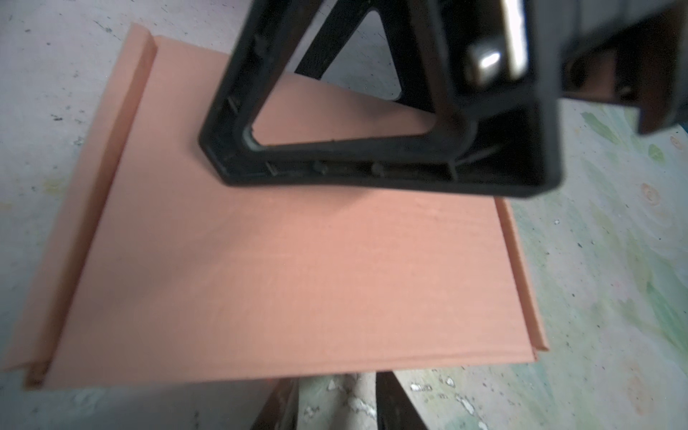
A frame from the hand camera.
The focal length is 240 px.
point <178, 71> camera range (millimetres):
88
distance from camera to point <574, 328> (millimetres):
156
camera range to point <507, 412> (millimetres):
124
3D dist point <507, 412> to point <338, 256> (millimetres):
126
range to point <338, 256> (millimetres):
80
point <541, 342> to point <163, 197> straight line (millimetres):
139
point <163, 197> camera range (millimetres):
73
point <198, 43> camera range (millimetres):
143
